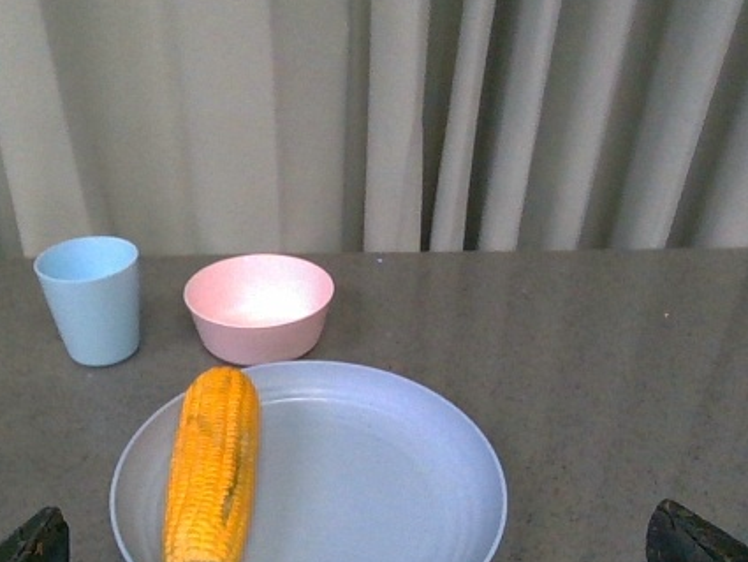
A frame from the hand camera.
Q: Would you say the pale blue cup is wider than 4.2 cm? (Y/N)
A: Y
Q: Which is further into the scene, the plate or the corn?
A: the plate
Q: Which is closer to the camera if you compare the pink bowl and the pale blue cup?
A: the pale blue cup
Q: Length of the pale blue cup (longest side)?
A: 10.3 cm
